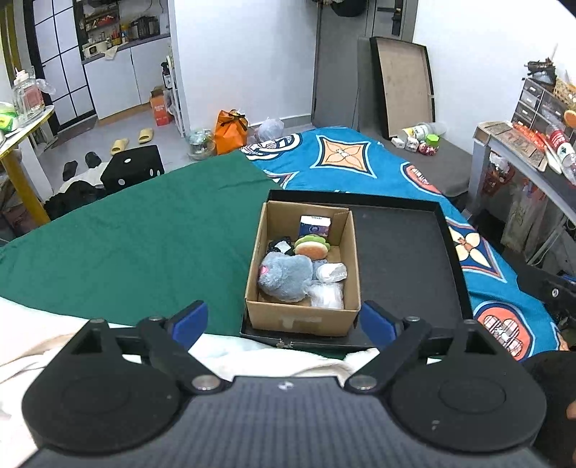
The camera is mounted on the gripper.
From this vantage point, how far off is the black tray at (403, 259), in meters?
0.484
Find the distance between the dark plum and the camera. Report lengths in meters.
not found
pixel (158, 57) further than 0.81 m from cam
yes
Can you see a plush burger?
yes
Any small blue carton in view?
yes
